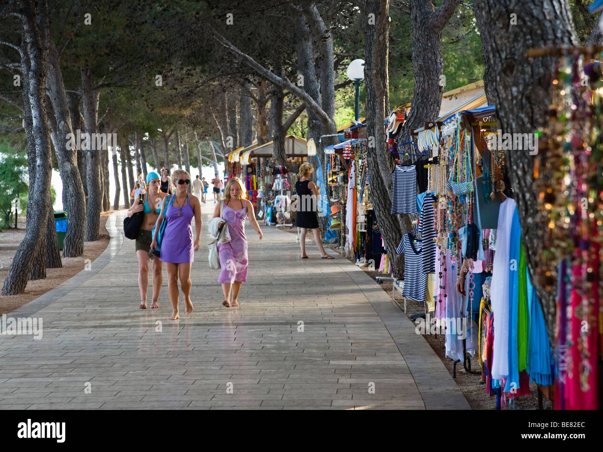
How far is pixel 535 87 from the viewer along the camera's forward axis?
325 centimetres

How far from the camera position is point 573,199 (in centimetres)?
290

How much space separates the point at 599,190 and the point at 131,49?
16.0 metres

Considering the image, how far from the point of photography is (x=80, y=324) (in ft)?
25.9

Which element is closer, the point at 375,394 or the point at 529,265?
the point at 529,265

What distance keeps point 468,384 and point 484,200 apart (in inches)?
60.8

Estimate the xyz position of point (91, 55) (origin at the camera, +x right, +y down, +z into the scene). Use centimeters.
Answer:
(-528, -429, 1737)

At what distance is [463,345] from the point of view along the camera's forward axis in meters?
5.69

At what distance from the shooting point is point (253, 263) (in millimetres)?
13703

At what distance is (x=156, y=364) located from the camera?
6039mm

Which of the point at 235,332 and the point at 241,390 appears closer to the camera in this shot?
the point at 241,390

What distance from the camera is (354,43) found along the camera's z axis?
19235mm

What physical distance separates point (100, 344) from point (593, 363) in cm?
496

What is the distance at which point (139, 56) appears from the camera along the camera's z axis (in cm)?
1686

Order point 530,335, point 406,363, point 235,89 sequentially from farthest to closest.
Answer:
point 235,89 → point 406,363 → point 530,335

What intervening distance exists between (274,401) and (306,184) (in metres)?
9.46

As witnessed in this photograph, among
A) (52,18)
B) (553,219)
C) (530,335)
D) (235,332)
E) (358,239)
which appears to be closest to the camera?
(553,219)

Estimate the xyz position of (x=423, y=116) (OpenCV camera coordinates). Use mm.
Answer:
(1615, -1450, 9172)

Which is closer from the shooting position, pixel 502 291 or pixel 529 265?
pixel 529 265

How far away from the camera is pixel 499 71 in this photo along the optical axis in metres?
3.41

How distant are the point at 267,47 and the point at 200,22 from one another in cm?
289

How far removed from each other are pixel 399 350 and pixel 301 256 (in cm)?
813

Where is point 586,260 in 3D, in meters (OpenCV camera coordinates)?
(1.19, 0.14, 2.89)
